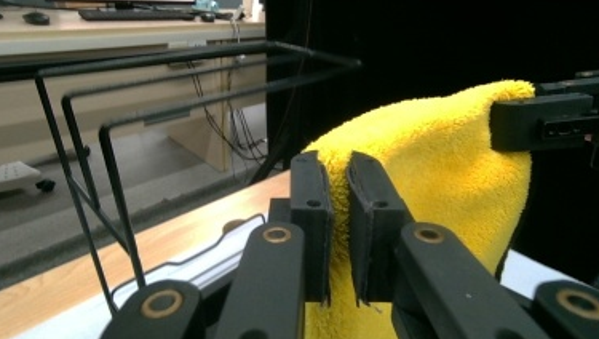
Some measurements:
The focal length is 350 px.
Between the point at (310, 48) and the yellow towel at (430, 170), the object deeper in the scene is the point at (310, 48).
The segment joining the point at (550, 186) and the yellow towel at (430, 170) has a length of 1.16 metres.
The distance from the point at (310, 48) to the point at (106, 203) is 1.11 metres.
Between the point at (189, 184) and the point at (0, 243), the one that comes first in depth is the point at (0, 243).
Between the point at (550, 186) and the point at (138, 51), the one that comes first in depth is the point at (550, 186).
